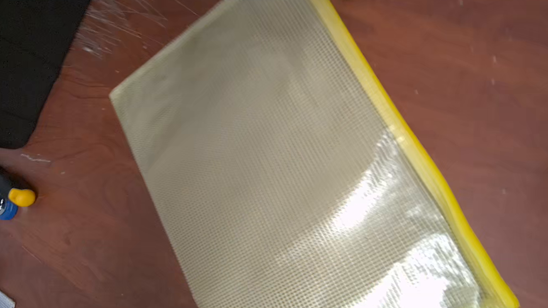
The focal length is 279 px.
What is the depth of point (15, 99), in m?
0.328
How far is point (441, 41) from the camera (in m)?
0.227
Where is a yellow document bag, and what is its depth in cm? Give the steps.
Position in the image: (294, 193)
Edges: (164, 227), (407, 125)
Span in the image = √((407 - 164)² + (227 - 125)²) = 264 px
Real span ≈ 24.9 cm
Depth = focal length × real span / span in the image = 279 × 24.9 / 264 = 26.3 cm
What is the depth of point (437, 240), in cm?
22.1
